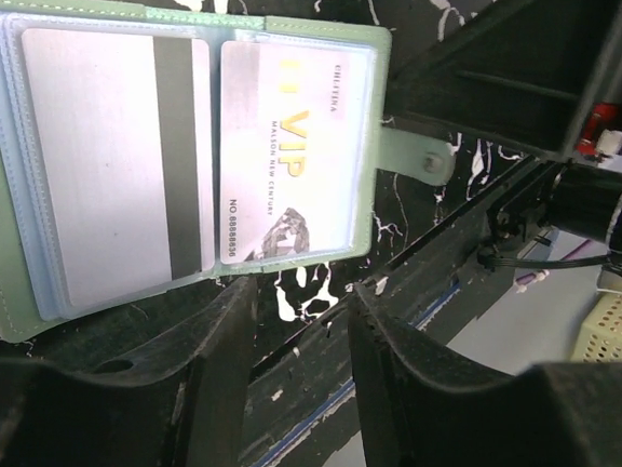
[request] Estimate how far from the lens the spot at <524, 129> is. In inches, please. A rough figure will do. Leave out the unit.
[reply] 7
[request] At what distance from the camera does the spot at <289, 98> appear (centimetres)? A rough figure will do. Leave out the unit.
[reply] 17
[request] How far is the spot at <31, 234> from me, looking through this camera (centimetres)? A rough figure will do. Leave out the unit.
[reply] 13
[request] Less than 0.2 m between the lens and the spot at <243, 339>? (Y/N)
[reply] Y
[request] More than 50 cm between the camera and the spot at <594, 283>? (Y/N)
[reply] Y
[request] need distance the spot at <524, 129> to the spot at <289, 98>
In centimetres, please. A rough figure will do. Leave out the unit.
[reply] 9
